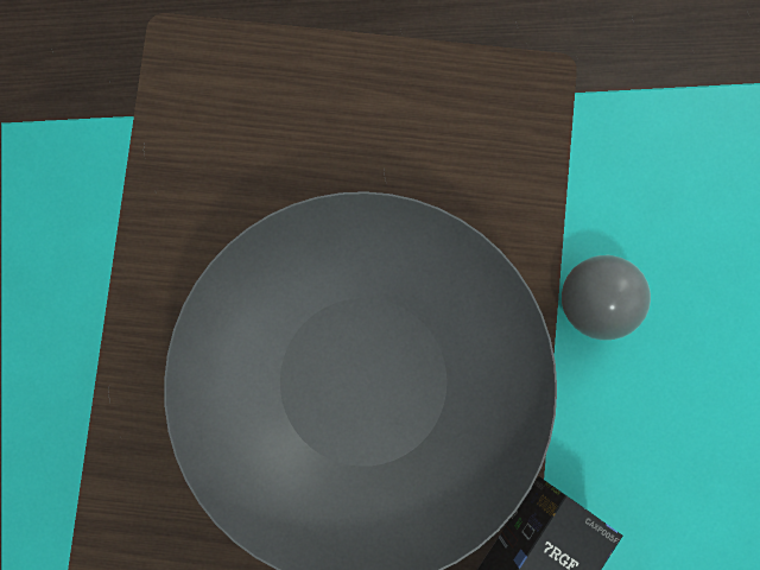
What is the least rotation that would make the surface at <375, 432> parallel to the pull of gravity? 90 degrees
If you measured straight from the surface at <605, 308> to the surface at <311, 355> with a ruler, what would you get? 8 in
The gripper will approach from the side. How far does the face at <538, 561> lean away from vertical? 90 degrees
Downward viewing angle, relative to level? 84 degrees
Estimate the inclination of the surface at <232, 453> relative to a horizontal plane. 45 degrees
